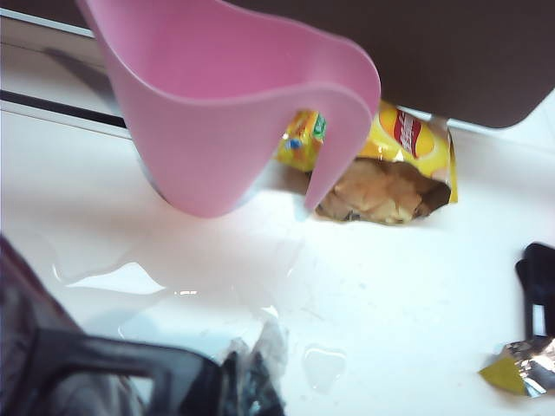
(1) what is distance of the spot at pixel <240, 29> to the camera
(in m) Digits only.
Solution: 0.324
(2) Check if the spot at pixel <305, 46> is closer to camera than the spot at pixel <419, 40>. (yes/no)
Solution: Yes
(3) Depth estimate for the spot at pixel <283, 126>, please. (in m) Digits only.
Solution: 0.283
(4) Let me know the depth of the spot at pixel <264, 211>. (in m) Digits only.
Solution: 0.433
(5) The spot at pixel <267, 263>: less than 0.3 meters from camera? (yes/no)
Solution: No
